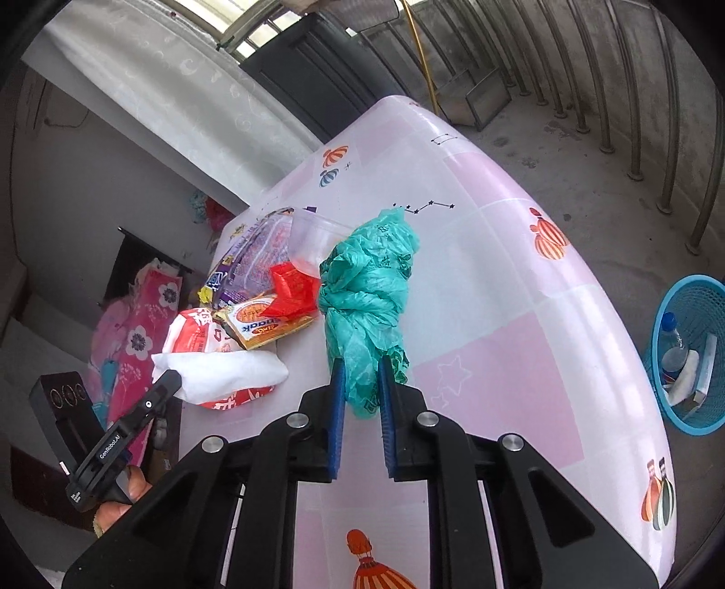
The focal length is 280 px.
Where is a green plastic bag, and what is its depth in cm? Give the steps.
Pixel: (366, 272)
Edges: (319, 307), (400, 314)
Size in pixels = √((400 - 319)² + (314 - 307)²) = 81 px
True size ≈ 3.9 cm
Depth = focal length × true size / size in pixels = 280 × 3.9 / 81 = 13.5 cm
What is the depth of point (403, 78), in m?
1.141
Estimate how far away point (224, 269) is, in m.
0.389
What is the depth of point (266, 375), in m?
0.250
